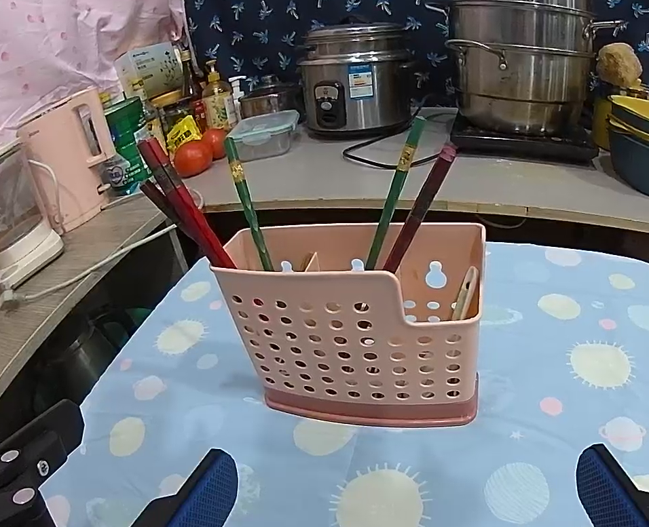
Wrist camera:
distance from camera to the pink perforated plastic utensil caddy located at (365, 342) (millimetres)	280
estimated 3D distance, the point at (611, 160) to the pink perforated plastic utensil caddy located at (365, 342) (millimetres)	680
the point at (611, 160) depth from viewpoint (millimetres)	651
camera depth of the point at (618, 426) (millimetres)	257
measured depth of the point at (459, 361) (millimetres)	271
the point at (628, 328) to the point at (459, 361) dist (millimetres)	233
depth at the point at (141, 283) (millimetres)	830
